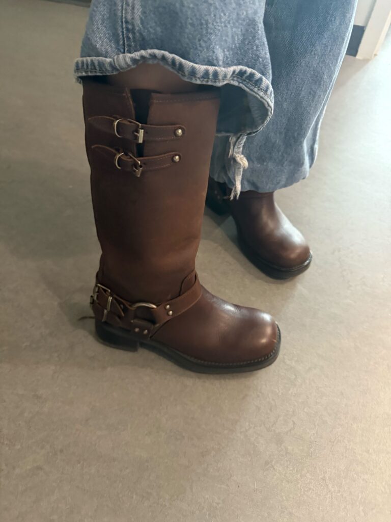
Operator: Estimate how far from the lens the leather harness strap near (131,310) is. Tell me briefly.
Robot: Looks like 869 mm.
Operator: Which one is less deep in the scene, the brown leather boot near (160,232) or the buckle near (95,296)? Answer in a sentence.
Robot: The closer one is the brown leather boot.
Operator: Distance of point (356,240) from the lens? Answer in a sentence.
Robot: Its depth is about 1190 mm.
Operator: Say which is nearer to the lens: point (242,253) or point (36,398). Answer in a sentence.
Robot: Point (36,398) is closer.
